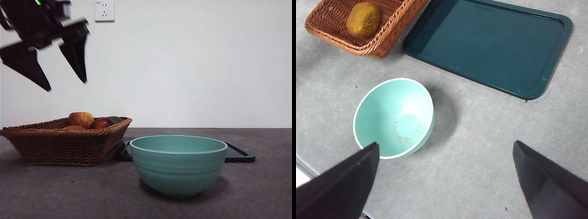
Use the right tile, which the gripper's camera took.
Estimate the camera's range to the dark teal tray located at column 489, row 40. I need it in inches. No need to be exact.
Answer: 16 inches, roughly.
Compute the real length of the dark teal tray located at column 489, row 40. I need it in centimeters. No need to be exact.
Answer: It's 27 centimeters long.
